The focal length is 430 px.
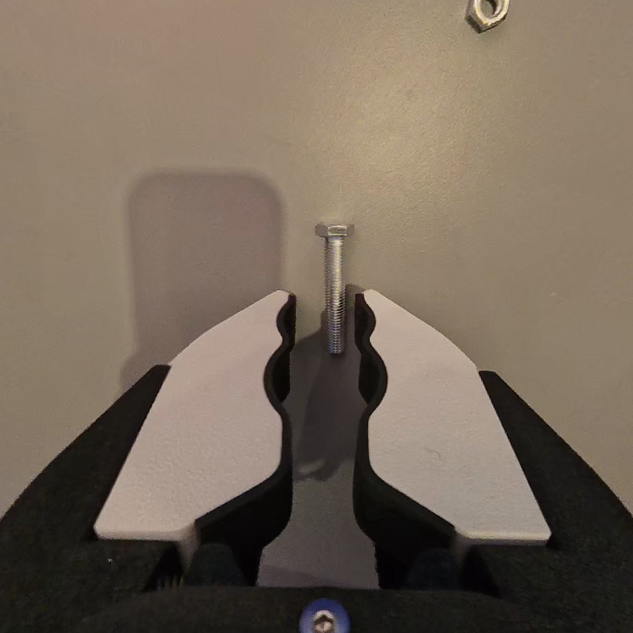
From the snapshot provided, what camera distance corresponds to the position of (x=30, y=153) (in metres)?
0.13

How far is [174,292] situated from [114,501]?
88mm

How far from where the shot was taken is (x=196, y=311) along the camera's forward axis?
148mm

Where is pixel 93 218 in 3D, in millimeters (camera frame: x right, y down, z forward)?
(-69, -30, 138)

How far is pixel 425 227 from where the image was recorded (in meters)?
0.14

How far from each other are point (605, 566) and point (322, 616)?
0.131ft

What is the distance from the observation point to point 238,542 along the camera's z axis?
6.9 centimetres

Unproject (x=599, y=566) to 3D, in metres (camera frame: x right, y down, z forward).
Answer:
(0.039, 0.035, 0.058)

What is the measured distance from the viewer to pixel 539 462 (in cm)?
7.3

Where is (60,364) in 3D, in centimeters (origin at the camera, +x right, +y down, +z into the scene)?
(-8.8, 1.7, 15.2)

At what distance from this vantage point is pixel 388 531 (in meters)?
0.07

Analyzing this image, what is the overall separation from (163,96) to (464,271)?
108 millimetres

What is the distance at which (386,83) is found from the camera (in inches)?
5.04

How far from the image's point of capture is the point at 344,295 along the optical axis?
14.4 centimetres

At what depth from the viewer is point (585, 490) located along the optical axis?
0.225 feet
